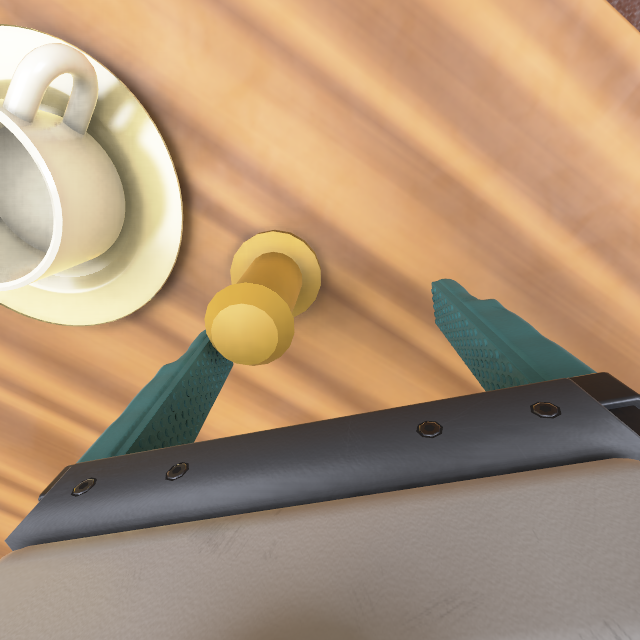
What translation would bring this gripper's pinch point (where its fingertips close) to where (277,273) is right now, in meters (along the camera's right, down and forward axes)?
(-0.026, -0.027, -0.002)

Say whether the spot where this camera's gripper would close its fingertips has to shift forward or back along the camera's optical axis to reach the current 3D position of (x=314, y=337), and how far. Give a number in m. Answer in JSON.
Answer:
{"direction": "forward", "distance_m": 0.070}

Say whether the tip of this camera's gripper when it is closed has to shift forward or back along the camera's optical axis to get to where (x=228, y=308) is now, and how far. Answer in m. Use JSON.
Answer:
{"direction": "back", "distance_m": 0.044}

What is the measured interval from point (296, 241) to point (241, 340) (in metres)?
0.099

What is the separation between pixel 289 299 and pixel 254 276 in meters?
0.020

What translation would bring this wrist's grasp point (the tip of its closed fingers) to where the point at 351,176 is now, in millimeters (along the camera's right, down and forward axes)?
(15, -90, 30)

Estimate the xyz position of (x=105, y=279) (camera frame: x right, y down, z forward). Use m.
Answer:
(-0.142, -0.027, 0.234)

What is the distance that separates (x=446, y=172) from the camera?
0.700ft

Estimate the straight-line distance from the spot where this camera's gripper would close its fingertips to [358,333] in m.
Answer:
0.073

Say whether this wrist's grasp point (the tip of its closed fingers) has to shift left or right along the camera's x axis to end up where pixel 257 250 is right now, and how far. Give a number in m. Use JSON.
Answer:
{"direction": "left", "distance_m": 0.043}

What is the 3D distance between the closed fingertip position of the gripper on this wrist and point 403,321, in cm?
8.5

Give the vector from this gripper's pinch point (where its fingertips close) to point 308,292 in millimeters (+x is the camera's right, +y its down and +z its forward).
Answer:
(-11, -21, 47)

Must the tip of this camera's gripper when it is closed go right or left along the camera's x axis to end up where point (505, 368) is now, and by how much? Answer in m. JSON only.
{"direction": "right", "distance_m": 0.050}

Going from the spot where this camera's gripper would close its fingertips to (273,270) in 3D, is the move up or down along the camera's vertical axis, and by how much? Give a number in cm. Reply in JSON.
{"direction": "up", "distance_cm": 2.9}

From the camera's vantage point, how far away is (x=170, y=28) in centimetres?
19.0

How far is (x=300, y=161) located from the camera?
0.699 ft

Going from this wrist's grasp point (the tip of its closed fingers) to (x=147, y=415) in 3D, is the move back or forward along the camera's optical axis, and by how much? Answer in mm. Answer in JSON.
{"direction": "back", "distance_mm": 69}

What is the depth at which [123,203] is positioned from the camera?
214 mm

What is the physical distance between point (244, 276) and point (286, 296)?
2.6cm

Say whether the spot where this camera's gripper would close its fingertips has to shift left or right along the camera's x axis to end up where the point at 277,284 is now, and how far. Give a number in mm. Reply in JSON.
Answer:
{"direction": "left", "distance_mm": 24}
